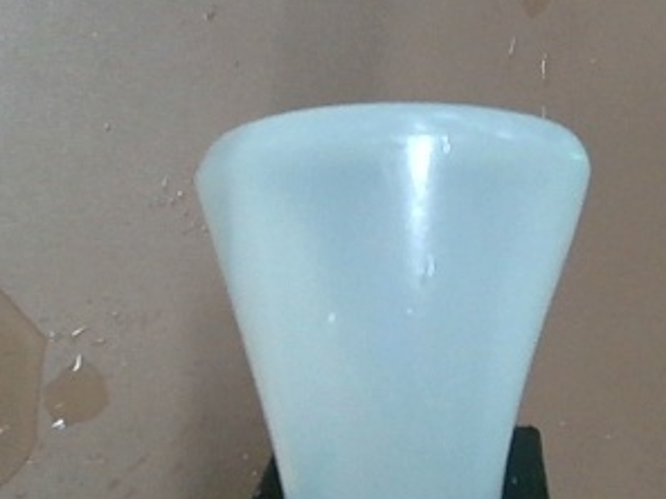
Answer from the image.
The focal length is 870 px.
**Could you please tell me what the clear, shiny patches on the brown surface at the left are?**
They look like small puddles of liquid.

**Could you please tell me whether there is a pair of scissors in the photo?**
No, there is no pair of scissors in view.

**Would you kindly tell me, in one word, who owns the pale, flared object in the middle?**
Unknown

**Which of the surface at <471, 385> or the surface at <235, 365> is the shorter distance from the camera? Tell me briefly.**
The surface at <471, 385> is closest.

